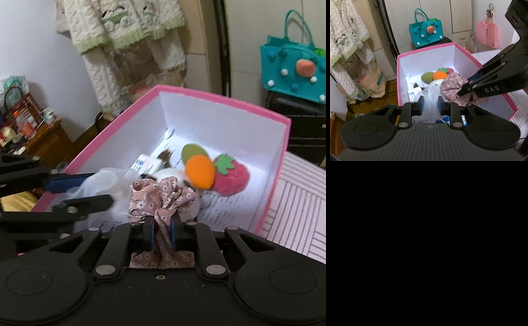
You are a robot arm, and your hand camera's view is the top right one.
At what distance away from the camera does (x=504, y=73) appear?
0.074 m

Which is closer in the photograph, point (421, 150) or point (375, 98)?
point (421, 150)

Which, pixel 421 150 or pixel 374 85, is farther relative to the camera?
pixel 374 85

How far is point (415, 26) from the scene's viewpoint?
30.76 inches

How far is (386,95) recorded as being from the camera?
3.672ft

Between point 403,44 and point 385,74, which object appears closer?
point 403,44

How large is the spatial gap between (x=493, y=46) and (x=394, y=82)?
1.352 m

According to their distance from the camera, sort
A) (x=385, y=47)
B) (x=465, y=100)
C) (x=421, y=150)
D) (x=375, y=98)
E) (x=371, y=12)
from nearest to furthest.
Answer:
1. (x=421, y=150)
2. (x=465, y=100)
3. (x=371, y=12)
4. (x=385, y=47)
5. (x=375, y=98)

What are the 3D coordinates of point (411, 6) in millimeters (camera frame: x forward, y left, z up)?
(689, 180, 677)

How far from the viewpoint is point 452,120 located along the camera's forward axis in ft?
0.217

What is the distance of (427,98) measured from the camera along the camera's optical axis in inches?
5.54

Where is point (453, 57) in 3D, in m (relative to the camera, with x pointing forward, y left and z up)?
(0.334, -0.090, 0.072)

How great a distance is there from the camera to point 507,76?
0.064 metres

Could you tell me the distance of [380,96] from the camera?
0.903 meters

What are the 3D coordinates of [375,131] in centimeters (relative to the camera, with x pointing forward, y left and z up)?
(4.5, 3.5, -3.6)

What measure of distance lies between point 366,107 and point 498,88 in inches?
54.58

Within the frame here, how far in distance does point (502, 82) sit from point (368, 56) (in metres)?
1.116

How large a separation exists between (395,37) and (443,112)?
3.060 ft

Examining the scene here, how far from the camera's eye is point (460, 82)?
0.166 metres

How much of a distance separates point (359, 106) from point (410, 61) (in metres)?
1.306

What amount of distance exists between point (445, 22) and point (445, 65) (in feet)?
2.713

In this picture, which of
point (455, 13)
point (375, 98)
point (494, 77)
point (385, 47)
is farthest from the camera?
point (375, 98)

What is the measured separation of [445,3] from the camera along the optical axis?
2.522 ft
